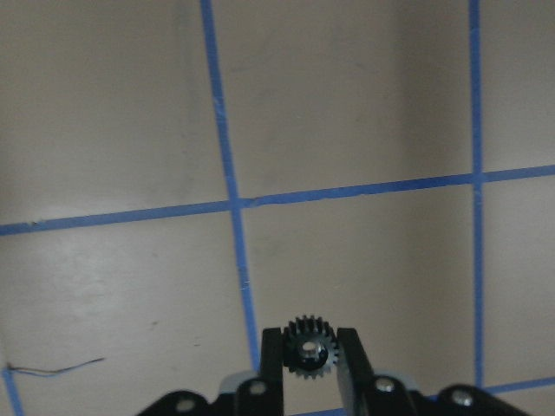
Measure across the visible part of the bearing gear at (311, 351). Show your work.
Real span ≈ 2.2 cm
Edges: (311, 315), (311, 376)
Span in pixels = 376 - 315 = 61 px
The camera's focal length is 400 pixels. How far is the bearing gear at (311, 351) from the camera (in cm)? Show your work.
Depth = focal length * real span / span in pixels = 400 * 2.2 / 61 = 14.4 cm
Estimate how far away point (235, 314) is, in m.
0.405
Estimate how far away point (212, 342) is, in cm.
40.9
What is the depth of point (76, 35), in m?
0.343
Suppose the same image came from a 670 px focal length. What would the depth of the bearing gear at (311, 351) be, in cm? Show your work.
Depth = focal length * real span / span in pixels = 670 * 2.2 / 61 = 24.2 cm
